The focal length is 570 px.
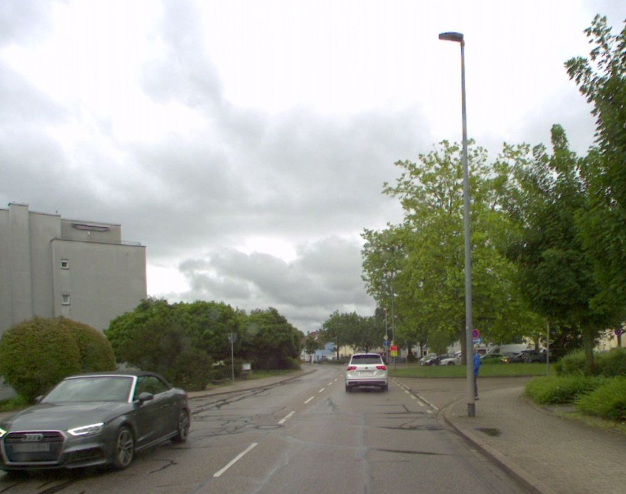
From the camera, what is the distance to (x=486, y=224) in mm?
19494

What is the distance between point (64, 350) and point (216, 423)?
36.6 ft

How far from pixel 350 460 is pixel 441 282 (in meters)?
37.1

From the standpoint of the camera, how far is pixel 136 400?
8976 millimetres

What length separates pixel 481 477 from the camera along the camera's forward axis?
6548 mm

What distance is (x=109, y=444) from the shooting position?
26.3ft

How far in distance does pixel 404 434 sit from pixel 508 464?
145 inches

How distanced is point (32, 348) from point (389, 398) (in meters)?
13.2

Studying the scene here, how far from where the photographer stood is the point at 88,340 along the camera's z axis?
23.2 meters

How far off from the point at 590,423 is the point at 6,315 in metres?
43.4

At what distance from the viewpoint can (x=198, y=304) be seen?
43180 mm

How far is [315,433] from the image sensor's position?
1086 cm

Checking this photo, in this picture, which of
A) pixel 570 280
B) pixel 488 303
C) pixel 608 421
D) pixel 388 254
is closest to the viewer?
pixel 608 421

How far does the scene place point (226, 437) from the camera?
1081 cm

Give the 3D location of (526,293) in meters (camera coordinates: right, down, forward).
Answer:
(6.71, 1.47, 17.72)

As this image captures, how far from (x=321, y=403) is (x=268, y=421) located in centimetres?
425

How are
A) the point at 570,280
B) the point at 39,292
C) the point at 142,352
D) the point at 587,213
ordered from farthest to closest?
the point at 39,292
the point at 142,352
the point at 570,280
the point at 587,213

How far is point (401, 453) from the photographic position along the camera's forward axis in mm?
8330

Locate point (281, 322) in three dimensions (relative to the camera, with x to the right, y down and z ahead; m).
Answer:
(-2.84, 6.86, 51.84)

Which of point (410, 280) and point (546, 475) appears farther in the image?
point (410, 280)

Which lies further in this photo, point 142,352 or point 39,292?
point 39,292

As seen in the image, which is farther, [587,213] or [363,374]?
[363,374]

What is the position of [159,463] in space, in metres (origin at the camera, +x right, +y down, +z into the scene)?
(-2.27, 3.16, 8.18)
